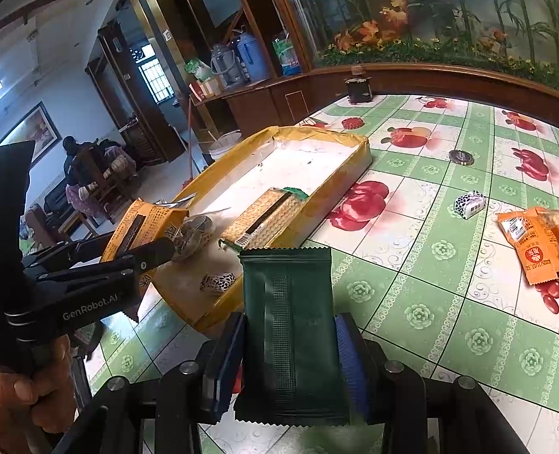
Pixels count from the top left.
Along the viewing direction, how far away is the cracker packet at column 265, row 220?
=> Roughly 26.3 cm.
From the small patterned candy at column 217, row 281, how far is the dark green packet at column 289, row 320?
=> Approximately 14.0 cm.
Farther one, the small patterned candy at column 217, row 281 or the yellow packet at column 136, row 224?
=> The small patterned candy lies farther out.
From where this photo was taken, how far away is the bottle cap at column 462, row 157?
=> That's 26.7 cm.
